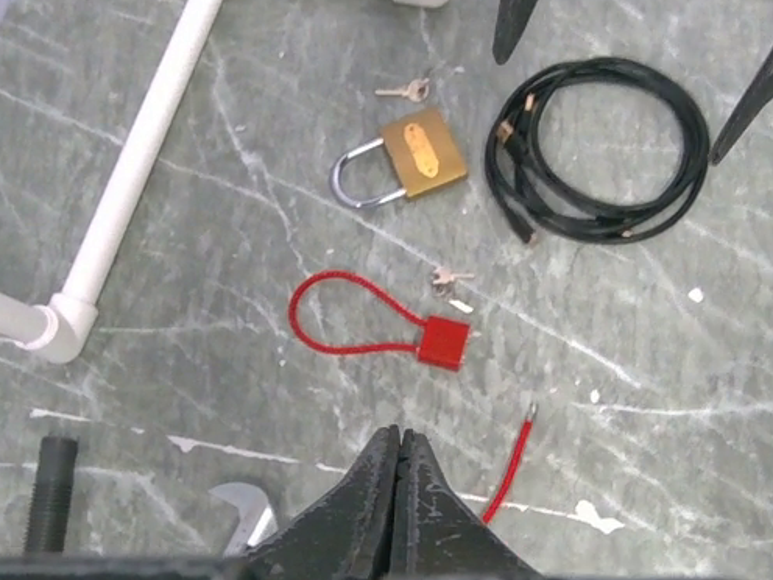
camera depth of the black ribbed hose near 55,476 - 0.473m
the brass padlock width (real) - 0.058m
the brass padlock length estimate - 0.101m
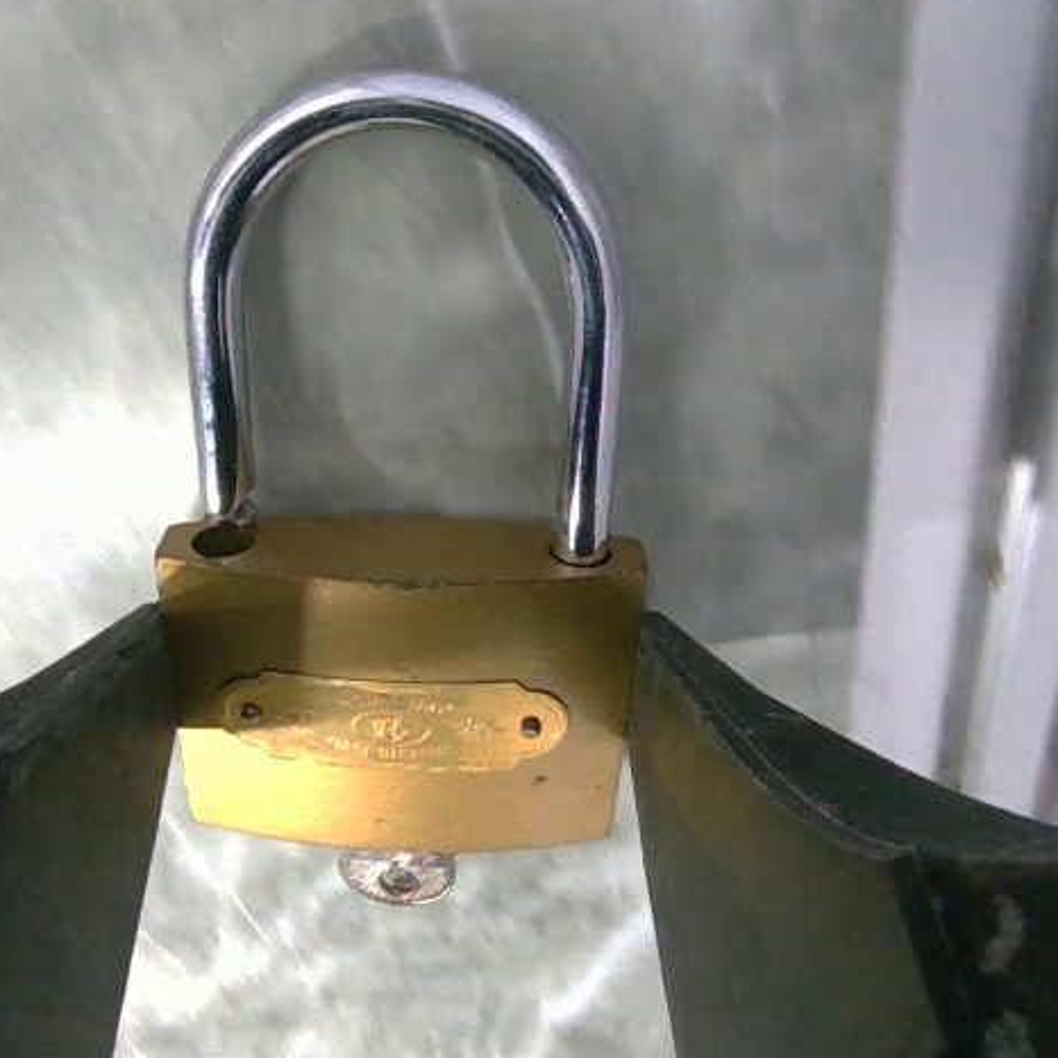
camera depth of the brass padlock - 0.133m
